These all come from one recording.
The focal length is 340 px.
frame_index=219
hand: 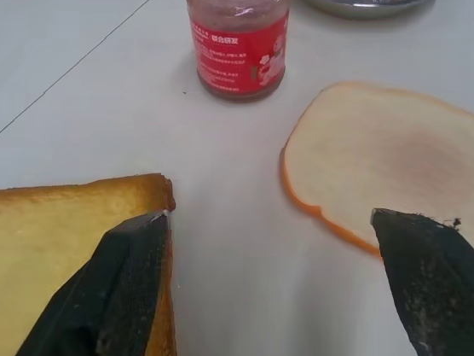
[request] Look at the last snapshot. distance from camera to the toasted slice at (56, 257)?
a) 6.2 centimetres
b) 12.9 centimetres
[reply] b) 12.9 centimetres
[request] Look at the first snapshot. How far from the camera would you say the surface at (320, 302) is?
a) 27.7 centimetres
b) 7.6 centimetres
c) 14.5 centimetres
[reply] c) 14.5 centimetres
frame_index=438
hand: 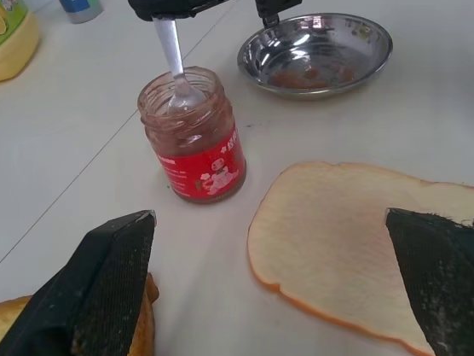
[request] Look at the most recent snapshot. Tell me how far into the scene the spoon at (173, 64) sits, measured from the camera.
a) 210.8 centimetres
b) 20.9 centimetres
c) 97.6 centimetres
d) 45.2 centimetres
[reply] b) 20.9 centimetres
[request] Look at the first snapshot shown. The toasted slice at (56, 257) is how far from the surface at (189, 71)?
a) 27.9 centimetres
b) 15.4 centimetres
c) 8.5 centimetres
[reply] b) 15.4 centimetres
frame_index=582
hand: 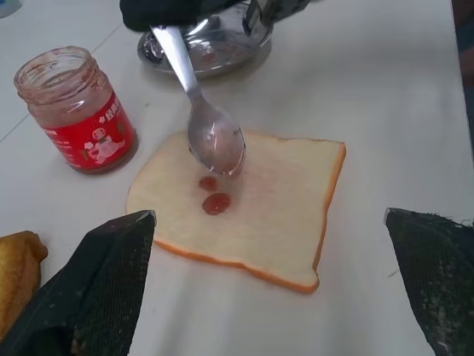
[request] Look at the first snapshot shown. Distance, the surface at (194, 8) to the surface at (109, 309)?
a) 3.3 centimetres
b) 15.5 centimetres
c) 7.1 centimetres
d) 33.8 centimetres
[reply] b) 15.5 centimetres
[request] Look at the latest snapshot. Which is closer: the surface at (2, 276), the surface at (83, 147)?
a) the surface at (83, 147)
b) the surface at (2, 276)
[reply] b) the surface at (2, 276)
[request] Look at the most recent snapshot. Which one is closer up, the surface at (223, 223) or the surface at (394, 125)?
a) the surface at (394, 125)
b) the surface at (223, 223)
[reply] b) the surface at (223, 223)
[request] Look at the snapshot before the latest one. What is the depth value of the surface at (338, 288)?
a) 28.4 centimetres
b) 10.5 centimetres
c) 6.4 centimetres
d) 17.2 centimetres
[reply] d) 17.2 centimetres
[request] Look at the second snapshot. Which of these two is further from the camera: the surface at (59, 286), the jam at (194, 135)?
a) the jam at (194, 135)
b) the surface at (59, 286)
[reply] a) the jam at (194, 135)
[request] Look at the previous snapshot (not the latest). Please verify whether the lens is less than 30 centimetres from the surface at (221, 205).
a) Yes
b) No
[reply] a) Yes
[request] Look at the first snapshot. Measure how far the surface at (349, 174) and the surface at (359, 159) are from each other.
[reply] 1.2 centimetres.
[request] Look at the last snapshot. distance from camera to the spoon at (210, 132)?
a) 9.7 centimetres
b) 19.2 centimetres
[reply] b) 19.2 centimetres
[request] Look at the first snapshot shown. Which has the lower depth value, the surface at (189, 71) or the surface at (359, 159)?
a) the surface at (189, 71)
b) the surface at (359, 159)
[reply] b) the surface at (359, 159)
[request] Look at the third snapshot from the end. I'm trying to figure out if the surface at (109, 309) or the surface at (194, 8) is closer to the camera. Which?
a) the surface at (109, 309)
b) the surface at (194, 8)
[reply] a) the surface at (109, 309)
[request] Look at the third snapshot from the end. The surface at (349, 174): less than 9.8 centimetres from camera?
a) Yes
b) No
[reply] b) No
